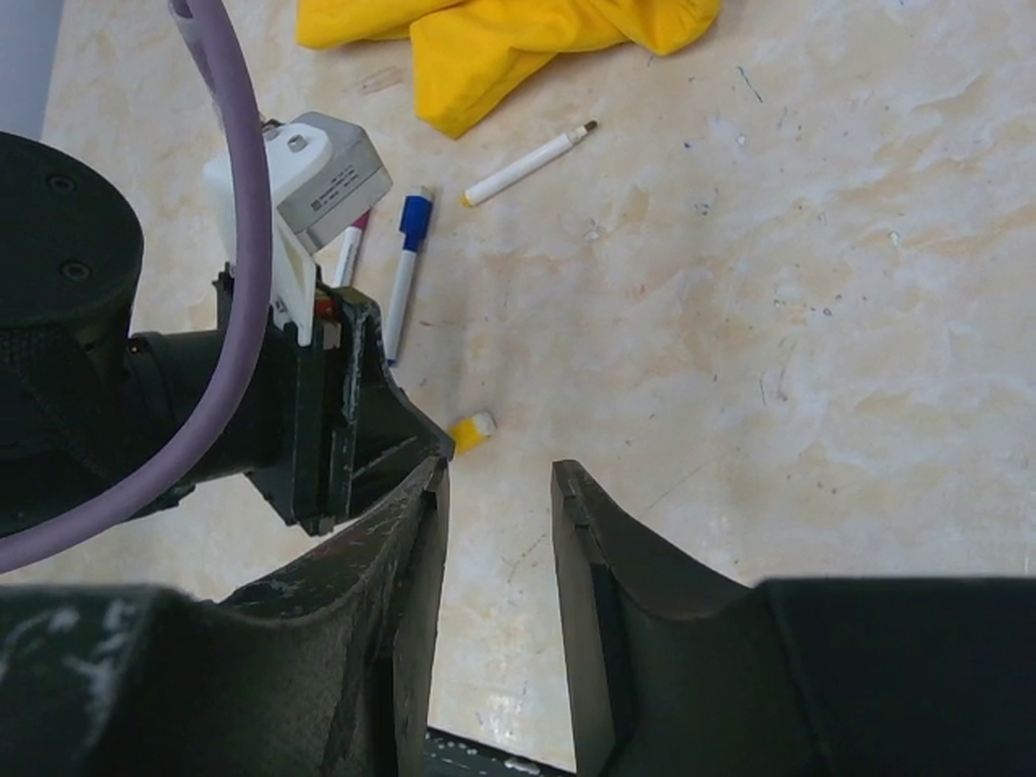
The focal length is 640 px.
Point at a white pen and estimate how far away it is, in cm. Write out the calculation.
Location: (525, 165)
Endpoints: (463, 202), (597, 123)
Span in the image = √((597 − 463)² + (202 − 123)²) = 156 px
Actual span ≈ 8.6 cm
Depth = focal length × actual span ÷ span in the image = 640 × 8.6 ÷ 156 = 35.3 cm
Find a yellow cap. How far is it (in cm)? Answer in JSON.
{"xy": [473, 428], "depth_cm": 34.1}
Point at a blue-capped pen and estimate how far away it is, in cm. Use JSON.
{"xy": [405, 277], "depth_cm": 38.0}
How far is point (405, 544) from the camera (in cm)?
9.8
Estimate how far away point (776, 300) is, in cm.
28.1
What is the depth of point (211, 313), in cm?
48.2
